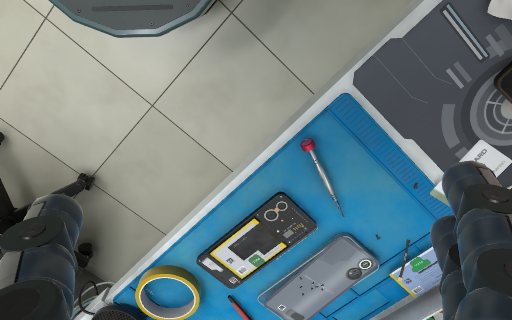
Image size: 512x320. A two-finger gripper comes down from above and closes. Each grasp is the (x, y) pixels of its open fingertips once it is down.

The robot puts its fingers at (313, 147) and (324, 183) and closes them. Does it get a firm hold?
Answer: No

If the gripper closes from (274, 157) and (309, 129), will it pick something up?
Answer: No

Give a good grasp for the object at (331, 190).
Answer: [[312, 183], [336, 172]]

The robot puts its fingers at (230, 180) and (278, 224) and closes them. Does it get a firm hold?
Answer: No

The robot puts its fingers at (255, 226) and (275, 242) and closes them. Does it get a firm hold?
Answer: No

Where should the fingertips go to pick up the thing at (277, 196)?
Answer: [[230, 223], [276, 262]]

